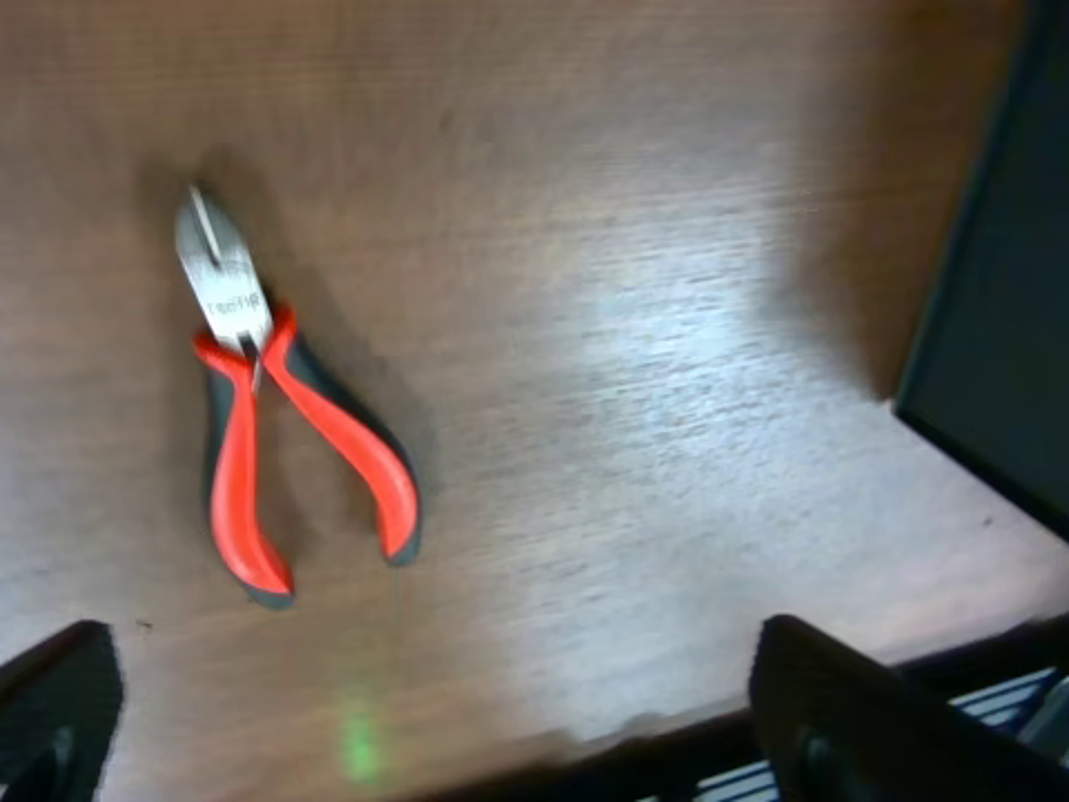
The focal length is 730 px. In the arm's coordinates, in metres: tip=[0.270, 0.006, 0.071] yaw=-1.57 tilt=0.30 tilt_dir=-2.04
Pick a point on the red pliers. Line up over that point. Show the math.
Red pliers: pixel (252, 344)
Spot straight below the gripper: (337, 343)
Offset right in the picture ~ -0.018 m
Offset up in the picture ~ 0.008 m
Picture right, in the arm's axes = (cos(yaw), sin(yaw)) = (cos(-1.57), sin(-1.57)) = (0.001, -1.000)
Picture up, in the arm's axes = (-sin(yaw), cos(yaw)) = (1.000, 0.001)
Move = offset right * picture right + offset up * picture up = -0.018 * (0.001, -1.000) + 0.008 * (1.000, 0.001) = (0.008, 0.018) m
Goal = tip + move = (0.270, 0.006) + (0.008, 0.018) = (0.278, 0.024) m
Length of the move = sqrt(0.008**2 + 0.018**2) = 0.01970 m
Lined up before the move (within 0.02 m)? 0.01970 < 0.02, so yes
